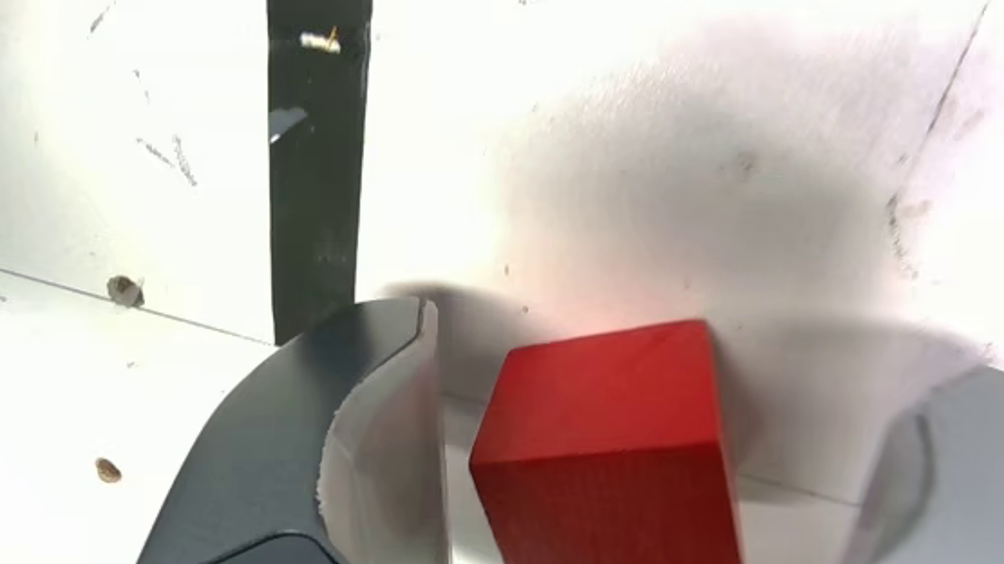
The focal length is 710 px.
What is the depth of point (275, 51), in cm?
13.1
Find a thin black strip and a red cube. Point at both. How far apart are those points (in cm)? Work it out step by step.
Thin black strip: at (319, 140), depth ≈ 13.8 cm
Red cube: at (615, 463), depth ≈ 11.1 cm
Difference across the image ≈ 7.9 cm
Depth difference = 13.8 - 11.1 = 2.7 cm
Total distance = √(difference across the image² + depth difference²) = √(7.9² + 2.7²) = 8.3 cm
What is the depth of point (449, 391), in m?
0.16
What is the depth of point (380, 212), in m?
0.14
